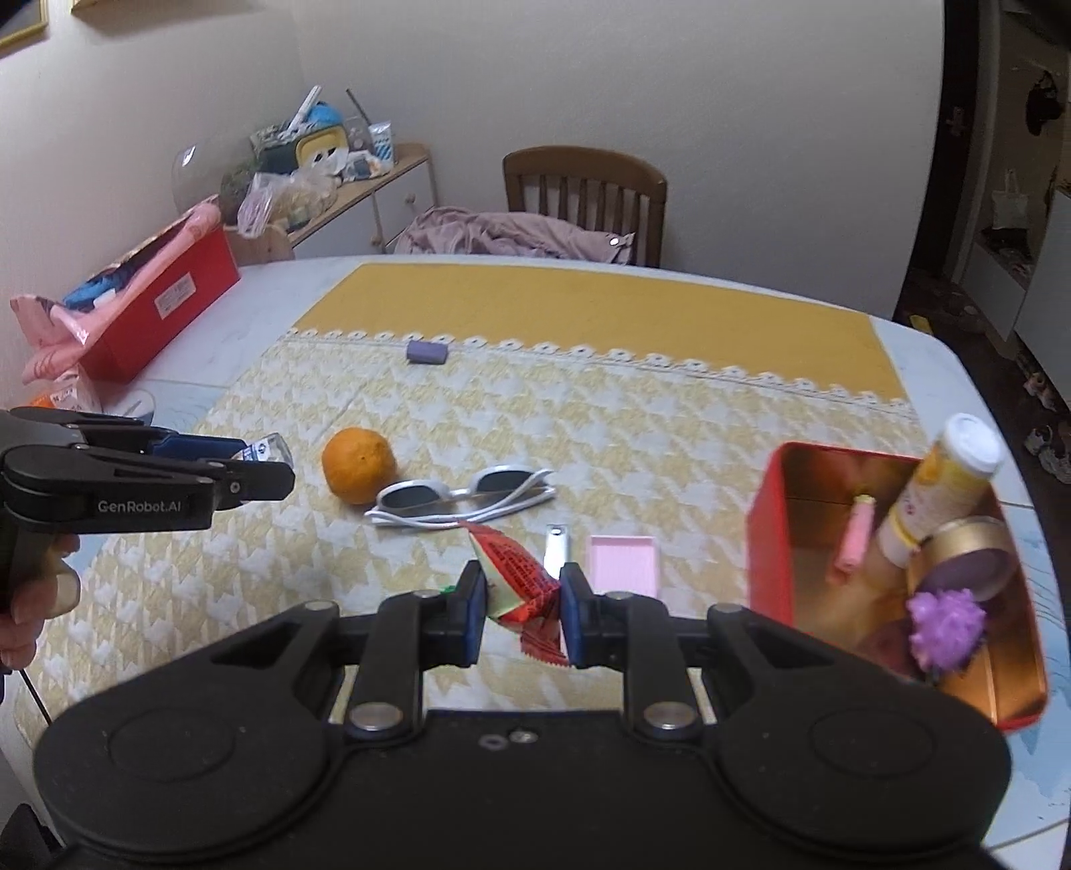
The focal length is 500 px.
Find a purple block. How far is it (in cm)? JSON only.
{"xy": [426, 352], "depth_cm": 45.9}
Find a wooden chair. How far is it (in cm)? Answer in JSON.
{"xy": [586, 195], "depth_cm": 107.1}
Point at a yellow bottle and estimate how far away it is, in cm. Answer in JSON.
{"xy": [938, 482], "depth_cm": 21.4}
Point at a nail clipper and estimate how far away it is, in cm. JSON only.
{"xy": [555, 546], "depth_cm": 30.7}
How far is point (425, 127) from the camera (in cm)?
107.2
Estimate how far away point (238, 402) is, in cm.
46.0
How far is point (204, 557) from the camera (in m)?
0.33
